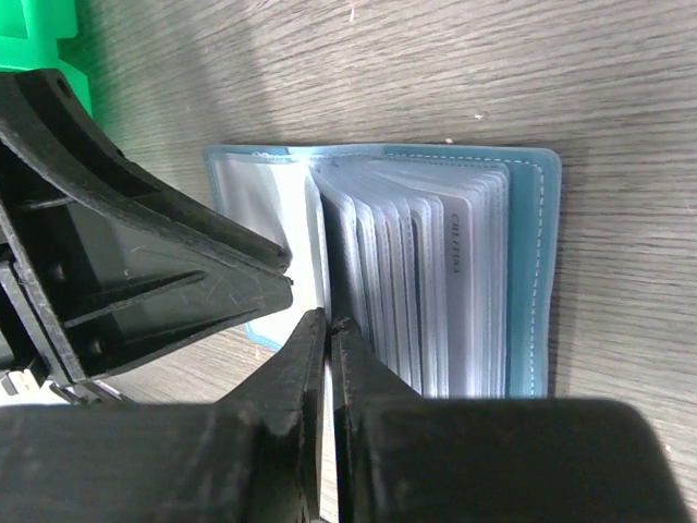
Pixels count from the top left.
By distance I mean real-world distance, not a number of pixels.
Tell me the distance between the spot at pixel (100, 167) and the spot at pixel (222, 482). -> 17.3 cm
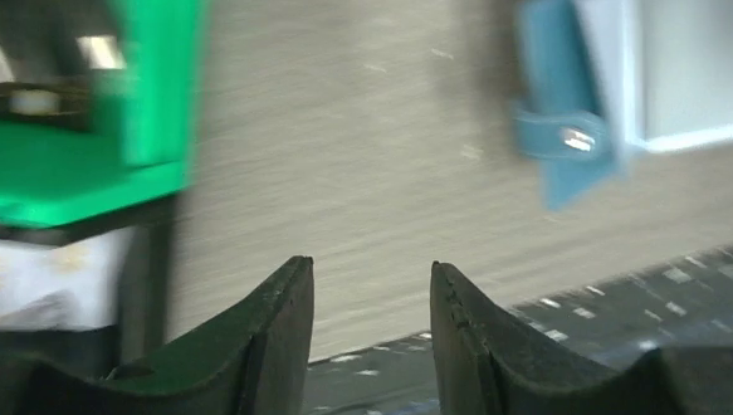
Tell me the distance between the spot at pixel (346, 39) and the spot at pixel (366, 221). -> 10.2 cm
